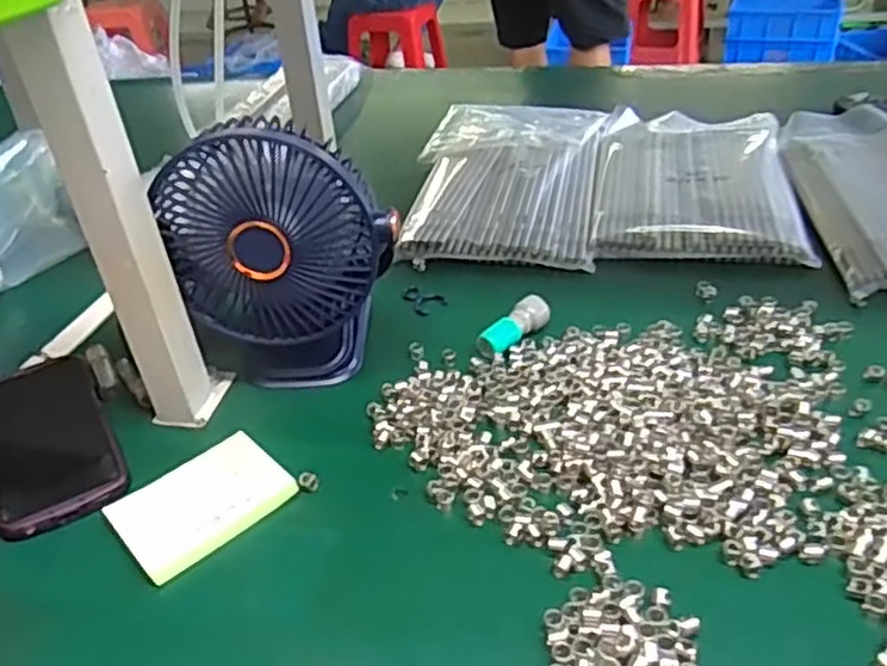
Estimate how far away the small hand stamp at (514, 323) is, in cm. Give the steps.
Edge pixels: (482, 354), (546, 301)
True size ≈ 6.2 cm
Apparent size = √((546 - 482)² + (354 - 301)²) = 83 px
Focal length ≈ 770 px
Distance = focal length × true size / apparent size = 770 × 6.2 / 83 = 57.5 cm
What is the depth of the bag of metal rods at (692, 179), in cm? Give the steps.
Edge pixels: (594, 249), (820, 258)
True size ≈ 23.2 cm
Apparent size = √((820 - 594)² + (258 - 249)²) = 226 px
Distance = focal length × true size / apparent size = 770 × 23.2 / 226 = 79.0 cm
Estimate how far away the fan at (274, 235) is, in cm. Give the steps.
Edge pixels: (274, 118), (274, 387)
True size ≈ 18.0 cm
Apparent size = 387 - 118 = 269 px
Distance = focal length × true size / apparent size = 770 × 18.0 / 269 = 51.5 cm
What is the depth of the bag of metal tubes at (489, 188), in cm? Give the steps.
Edge pixels: (401, 227), (591, 227)
True size ≈ 19.6 cm
Apparent size = 591 - 401 = 190 px
Distance = focal length × true size / apparent size = 770 × 19.6 / 190 = 79.4 cm
